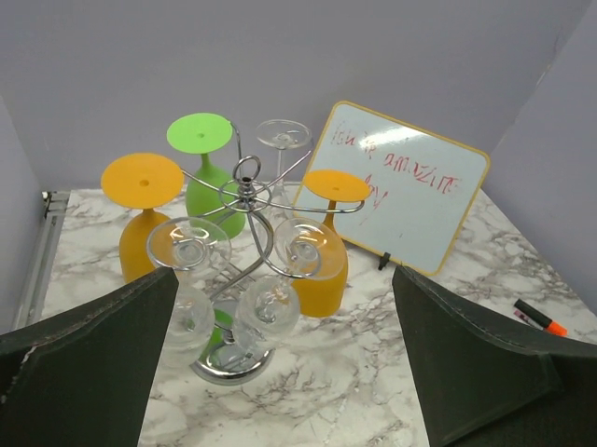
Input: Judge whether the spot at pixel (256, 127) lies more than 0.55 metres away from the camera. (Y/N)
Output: Y
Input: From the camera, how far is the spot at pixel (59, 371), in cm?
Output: The depth is 7.7 centimetres.
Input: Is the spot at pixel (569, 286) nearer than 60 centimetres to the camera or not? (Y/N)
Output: N
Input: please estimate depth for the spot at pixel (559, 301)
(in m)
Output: 0.829 metres from the camera.
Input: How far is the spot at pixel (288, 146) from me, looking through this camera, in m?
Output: Maybe 0.447 metres.
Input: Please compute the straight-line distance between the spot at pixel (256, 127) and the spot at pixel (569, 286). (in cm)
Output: approx 85.2 centimetres
